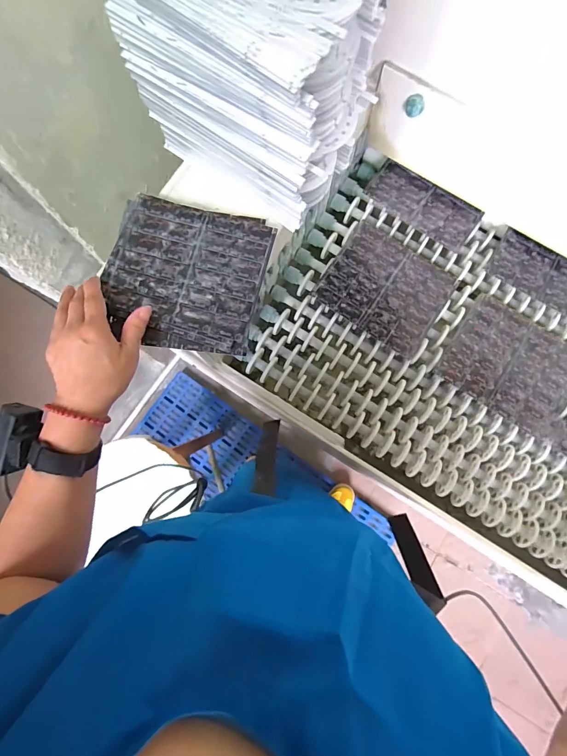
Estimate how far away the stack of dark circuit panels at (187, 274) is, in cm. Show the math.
Edge pixels: (106, 261), (260, 294)
Real size ~ 18.3 cm
Size in pixels = sqrt((260 - 106)**2 + (294 - 261)**2) = 157 px
Focal length ~ 370 px
Depth = focal length * real size / size in pixels = 370 * 18.3 / 157 = 43.1 cm
